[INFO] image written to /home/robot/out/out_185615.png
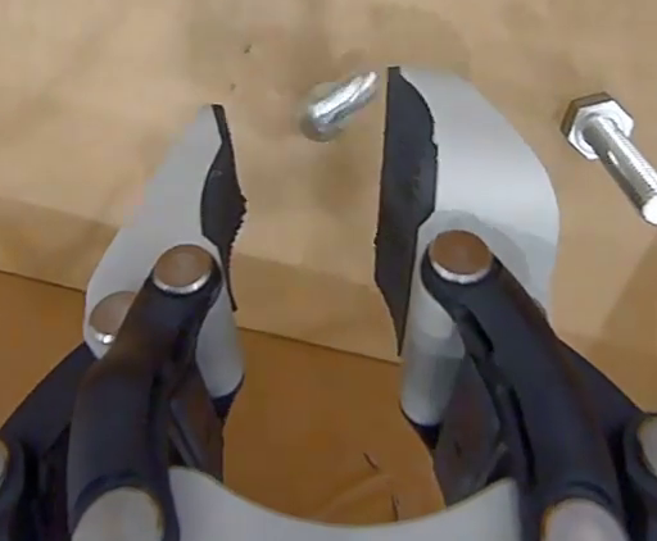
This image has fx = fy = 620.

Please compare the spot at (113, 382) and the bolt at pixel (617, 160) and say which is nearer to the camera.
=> the spot at (113, 382)
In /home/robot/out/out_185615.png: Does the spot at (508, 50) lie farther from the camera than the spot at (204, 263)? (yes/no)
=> yes
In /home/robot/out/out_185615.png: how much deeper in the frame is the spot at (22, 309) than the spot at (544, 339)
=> 3.5 inches
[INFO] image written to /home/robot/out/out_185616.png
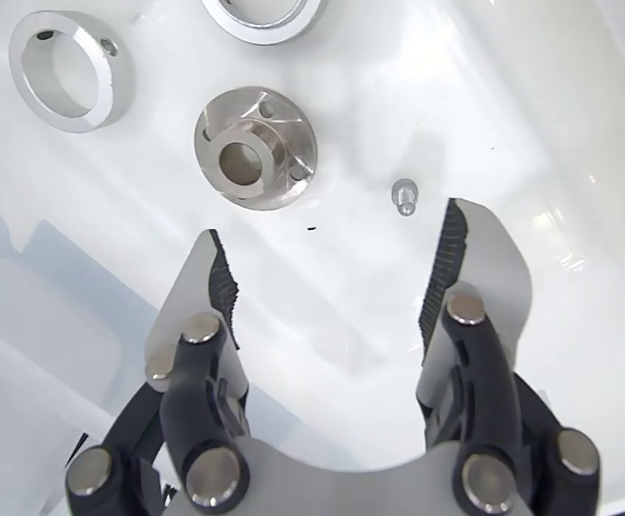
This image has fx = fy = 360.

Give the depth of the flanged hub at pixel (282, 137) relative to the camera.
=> 6.1 inches
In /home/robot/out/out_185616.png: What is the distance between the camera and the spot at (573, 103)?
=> 5.2 inches
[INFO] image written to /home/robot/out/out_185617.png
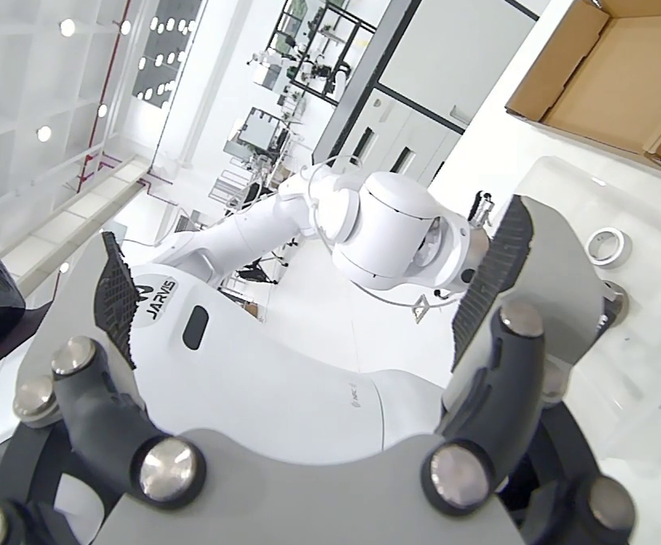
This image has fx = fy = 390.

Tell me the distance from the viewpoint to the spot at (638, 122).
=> 18.4 inches
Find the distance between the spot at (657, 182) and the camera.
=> 16.9 inches
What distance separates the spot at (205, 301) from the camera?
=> 19.4 inches
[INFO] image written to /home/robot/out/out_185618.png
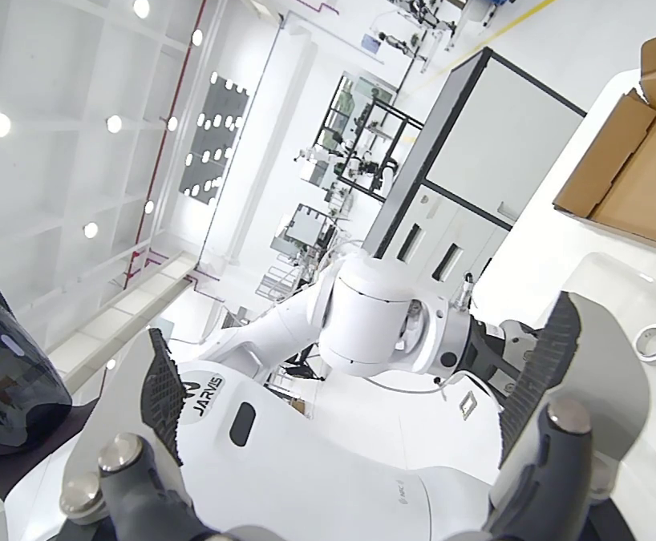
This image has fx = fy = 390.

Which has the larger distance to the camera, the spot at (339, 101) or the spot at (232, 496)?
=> the spot at (339, 101)
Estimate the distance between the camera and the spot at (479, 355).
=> 13.0 inches
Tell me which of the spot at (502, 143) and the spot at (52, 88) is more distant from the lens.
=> the spot at (52, 88)
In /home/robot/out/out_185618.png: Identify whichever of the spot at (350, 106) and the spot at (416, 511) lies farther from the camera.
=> the spot at (350, 106)
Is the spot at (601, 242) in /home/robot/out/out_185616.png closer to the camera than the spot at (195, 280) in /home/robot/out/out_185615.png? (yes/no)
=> no
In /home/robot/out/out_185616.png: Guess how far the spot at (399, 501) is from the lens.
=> 2.2 inches
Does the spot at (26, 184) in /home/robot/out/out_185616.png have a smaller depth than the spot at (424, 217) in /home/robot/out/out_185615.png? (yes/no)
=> no
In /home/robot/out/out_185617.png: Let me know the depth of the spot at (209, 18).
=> 196.3 inches
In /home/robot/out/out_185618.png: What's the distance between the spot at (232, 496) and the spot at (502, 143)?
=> 41.8 inches
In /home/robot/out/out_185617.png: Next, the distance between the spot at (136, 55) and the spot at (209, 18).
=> 46.7 inches
